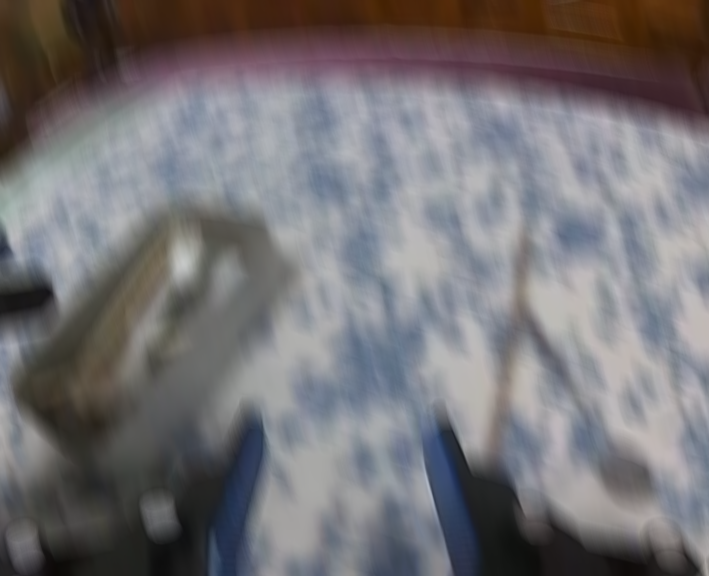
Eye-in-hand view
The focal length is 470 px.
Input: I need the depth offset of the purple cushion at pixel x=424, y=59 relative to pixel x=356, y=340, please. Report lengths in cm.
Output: 68.8
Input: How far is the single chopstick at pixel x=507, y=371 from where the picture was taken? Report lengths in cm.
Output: 27.0
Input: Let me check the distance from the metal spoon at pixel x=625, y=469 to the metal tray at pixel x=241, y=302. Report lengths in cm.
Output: 25.7
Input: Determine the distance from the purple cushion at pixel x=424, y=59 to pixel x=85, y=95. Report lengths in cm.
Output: 122.8
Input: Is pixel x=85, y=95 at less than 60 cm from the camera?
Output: nope
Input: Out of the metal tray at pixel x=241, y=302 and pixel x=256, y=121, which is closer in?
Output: metal tray at pixel x=241, y=302
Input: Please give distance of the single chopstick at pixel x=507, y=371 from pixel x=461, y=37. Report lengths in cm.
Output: 110.4
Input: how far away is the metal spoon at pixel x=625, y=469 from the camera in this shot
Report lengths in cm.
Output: 21.0
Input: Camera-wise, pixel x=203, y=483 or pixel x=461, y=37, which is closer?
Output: pixel x=203, y=483
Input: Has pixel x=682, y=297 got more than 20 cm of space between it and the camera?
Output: yep
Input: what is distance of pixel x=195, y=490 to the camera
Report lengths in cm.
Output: 8.1
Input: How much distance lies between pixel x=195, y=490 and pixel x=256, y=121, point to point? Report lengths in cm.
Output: 58.6
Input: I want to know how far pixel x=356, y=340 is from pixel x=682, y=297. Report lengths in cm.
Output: 24.6
